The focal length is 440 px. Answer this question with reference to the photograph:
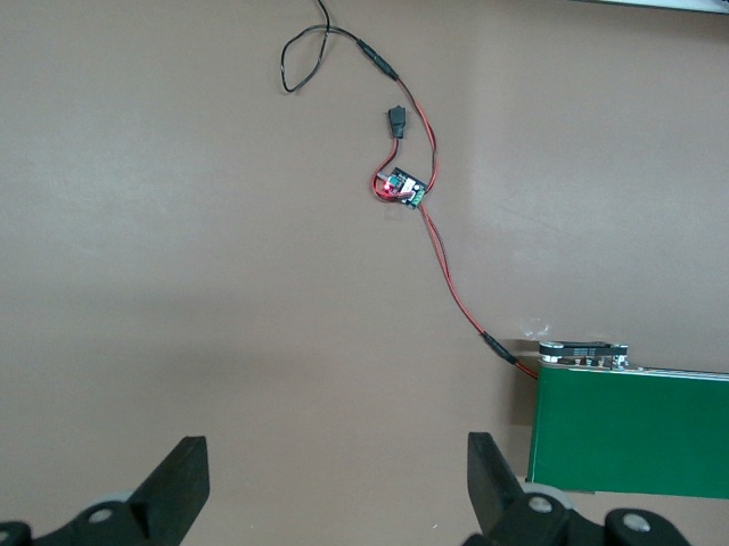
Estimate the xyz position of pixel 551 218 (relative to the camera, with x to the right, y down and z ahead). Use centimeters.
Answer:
(24.1, -7.7, 57.6)

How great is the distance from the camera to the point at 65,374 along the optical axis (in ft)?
1.90

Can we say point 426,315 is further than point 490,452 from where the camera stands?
Yes

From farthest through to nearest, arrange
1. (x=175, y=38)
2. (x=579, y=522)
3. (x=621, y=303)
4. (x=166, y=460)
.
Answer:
(x=621, y=303)
(x=175, y=38)
(x=166, y=460)
(x=579, y=522)

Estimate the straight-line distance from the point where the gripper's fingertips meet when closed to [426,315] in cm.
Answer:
42.8

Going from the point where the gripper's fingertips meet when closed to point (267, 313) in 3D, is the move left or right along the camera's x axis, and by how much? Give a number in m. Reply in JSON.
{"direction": "left", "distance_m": 0.122}

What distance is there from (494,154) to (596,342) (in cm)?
28.7

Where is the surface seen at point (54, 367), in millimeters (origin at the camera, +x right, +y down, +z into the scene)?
(-416, 119, 579)

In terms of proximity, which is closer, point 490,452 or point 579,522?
point 579,522

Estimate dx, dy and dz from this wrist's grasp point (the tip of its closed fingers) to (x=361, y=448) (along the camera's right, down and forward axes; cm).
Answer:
(0.2, 16.9, 43.1)

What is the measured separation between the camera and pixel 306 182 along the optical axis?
1.860 ft

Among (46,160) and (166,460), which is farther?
(46,160)

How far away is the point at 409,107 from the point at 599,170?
0.26 metres

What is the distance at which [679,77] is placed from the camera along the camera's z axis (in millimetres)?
565

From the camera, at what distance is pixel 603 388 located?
1.721 feet

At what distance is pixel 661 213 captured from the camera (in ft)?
1.90

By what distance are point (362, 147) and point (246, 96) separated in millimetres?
160

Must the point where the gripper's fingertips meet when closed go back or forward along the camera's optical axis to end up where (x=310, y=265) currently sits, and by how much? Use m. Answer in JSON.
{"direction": "forward", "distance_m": 0.411}

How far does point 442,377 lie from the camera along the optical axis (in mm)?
590

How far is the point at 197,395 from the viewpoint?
58.6 cm

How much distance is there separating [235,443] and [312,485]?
120mm

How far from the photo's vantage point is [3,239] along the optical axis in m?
0.56

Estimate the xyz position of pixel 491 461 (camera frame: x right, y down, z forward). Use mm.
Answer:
(36, 53, 127)

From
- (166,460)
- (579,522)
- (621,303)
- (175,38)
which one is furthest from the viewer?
(621,303)

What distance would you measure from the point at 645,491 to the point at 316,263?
1.619 ft

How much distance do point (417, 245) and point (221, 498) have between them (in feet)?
1.42

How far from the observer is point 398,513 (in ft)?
1.98
